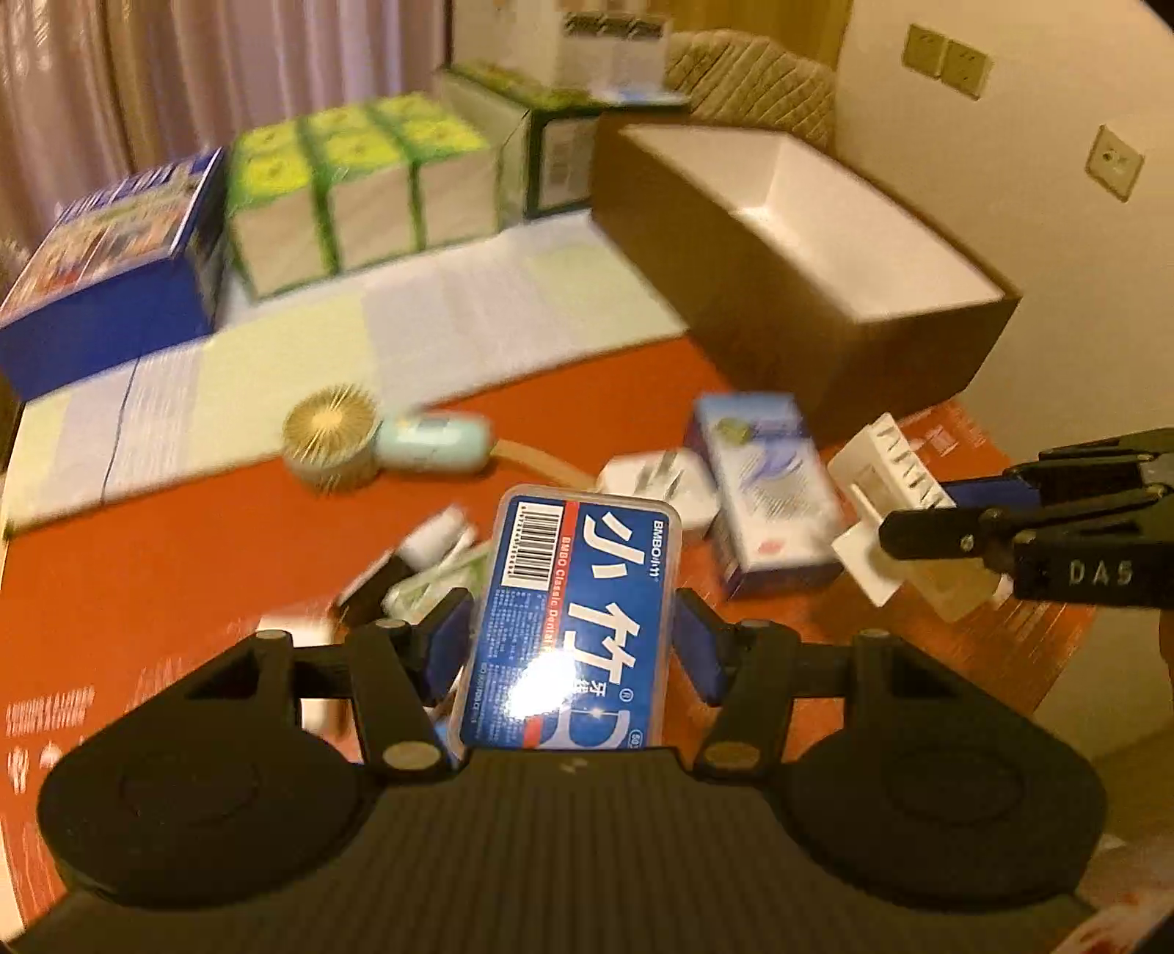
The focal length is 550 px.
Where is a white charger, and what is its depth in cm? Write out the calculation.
Location: (674, 475)
Edge pixels: (621, 456), (717, 513)
Size in pixels = sqrt((717 - 621)^2 + (513 - 456)^2) = 112 px
Actual size ≈ 6.2 cm
Depth = focal length * actual size / size in pixels = 550 * 6.2 / 112 = 30.4 cm
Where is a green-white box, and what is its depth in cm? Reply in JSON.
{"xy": [540, 127], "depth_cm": 44.4}
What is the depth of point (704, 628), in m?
0.115
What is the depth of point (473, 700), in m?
0.130
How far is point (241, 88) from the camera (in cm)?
94.2
